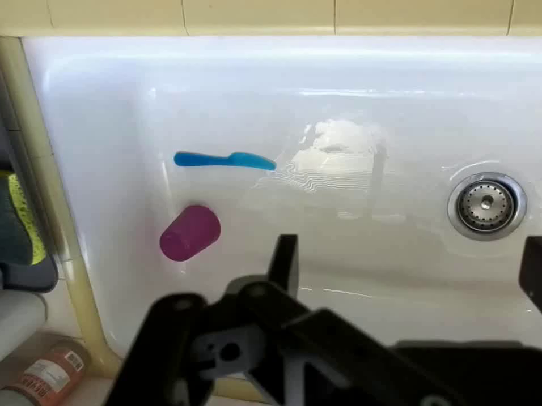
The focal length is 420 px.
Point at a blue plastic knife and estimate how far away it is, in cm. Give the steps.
Position in the image: (221, 160)
Endpoints: (173, 157), (275, 162)
Size in the image = sqrt((275 - 173)^2 + (162 - 157)^2) = 102 px
True size ≈ 17.0 cm
Distance from the camera = focal length * true size / size in the image = 420 * 17.0 / 102 = 70.0 cm
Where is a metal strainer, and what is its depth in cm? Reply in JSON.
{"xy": [486, 205], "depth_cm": 61.8}
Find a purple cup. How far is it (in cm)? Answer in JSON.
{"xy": [190, 233], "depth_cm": 65.0}
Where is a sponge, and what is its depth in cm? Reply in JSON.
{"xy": [6, 221], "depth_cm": 50.1}
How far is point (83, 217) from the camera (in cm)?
59.1
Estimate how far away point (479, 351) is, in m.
0.094
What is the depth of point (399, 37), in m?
0.397
